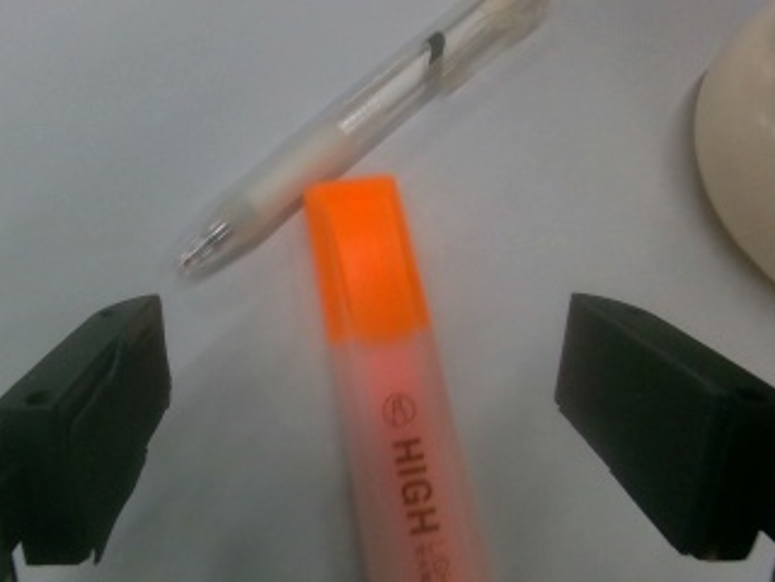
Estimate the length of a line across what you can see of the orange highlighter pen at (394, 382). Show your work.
Real size ≈ 2.3 cm
Edge pixels: (338, 393), (438, 375)
Size in the image = √((438 - 338)² + (393 - 375)²) = 102 px
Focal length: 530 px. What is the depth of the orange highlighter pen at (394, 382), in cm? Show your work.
Depth = focal length × real size / size in the image = 530 × 2.3 / 102 = 12.0 cm
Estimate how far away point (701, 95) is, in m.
0.15
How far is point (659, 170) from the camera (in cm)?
15.1
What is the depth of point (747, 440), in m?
0.06
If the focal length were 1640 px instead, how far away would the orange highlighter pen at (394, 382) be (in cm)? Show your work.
Depth = focal length × real size / size in the image = 1640 × 2.3 / 102 = 37.0 cm
